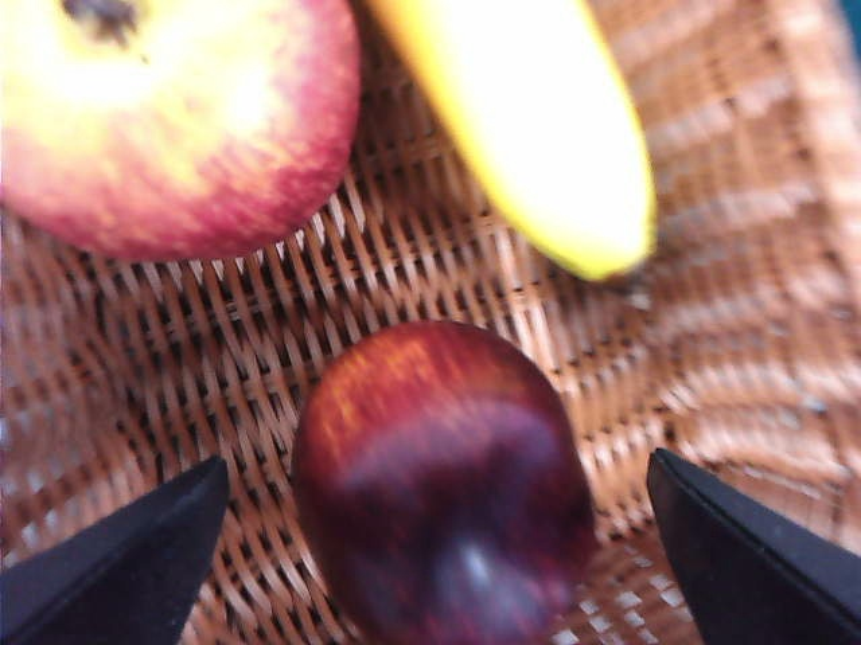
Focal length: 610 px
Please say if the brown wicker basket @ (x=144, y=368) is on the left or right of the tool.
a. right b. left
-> b
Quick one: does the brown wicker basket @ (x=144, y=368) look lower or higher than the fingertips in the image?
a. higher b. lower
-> a
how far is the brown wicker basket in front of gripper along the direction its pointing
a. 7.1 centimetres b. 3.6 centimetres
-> b
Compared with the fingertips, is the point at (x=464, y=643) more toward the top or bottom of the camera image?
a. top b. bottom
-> b
